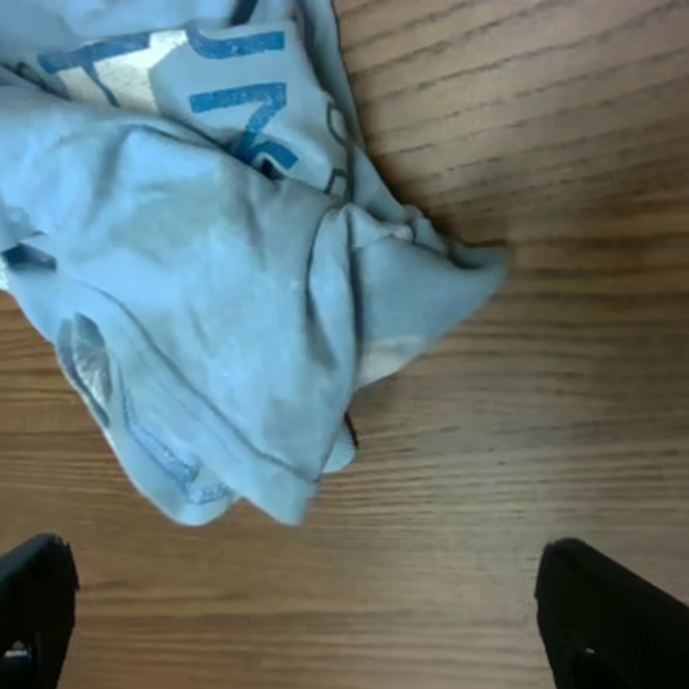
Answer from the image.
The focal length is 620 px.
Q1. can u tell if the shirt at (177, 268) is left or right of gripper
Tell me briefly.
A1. From what I can see, left.

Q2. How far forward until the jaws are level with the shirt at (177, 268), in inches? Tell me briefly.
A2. 4 inches.

